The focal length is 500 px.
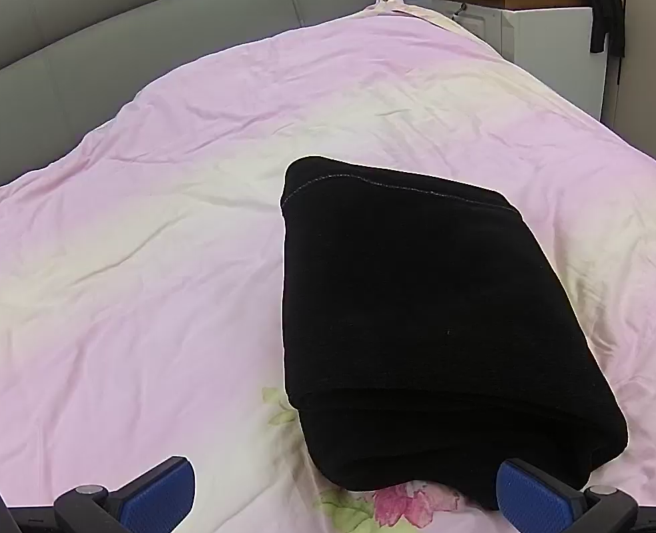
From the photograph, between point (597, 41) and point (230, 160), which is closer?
point (230, 160)

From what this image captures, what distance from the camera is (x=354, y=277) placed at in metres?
0.382

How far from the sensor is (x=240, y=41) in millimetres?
1092

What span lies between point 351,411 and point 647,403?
24.0 centimetres

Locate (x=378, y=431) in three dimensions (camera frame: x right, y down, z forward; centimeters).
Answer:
(3.4, 11.0, 31.8)

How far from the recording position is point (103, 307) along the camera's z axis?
515 millimetres

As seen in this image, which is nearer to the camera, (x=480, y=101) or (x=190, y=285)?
(x=190, y=285)

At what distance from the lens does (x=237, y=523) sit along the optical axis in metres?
0.299

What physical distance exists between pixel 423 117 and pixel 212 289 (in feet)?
1.436

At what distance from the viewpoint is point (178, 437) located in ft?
1.214

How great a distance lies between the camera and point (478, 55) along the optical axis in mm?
938

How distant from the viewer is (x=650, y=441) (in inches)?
11.90

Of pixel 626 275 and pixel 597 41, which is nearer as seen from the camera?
pixel 626 275

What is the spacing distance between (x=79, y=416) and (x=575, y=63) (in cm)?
162.9

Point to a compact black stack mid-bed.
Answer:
[426, 305]

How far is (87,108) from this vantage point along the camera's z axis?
995 mm

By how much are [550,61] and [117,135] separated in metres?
1.226

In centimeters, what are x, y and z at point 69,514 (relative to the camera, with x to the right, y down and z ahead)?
(-5.0, 4.5, 7.7)
